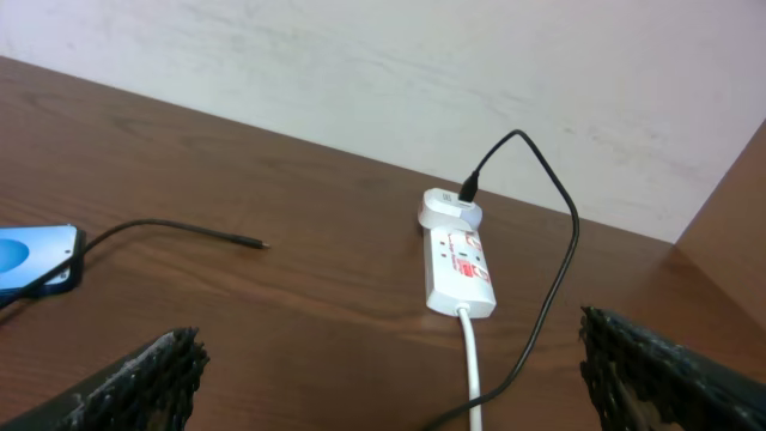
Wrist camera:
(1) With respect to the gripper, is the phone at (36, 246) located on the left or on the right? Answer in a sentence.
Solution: Measured against the claw, the phone at (36, 246) lies left.
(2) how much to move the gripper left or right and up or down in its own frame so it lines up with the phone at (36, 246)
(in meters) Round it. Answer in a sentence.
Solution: The in-plane displacement from the gripper axis to the phone at (36, 246) amounts to 0.26 metres left and 0.07 metres down.
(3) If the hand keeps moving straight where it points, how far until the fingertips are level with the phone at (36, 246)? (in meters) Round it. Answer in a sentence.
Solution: To be level with the phone at (36, 246), the gripper must still advance 0.18 metres.
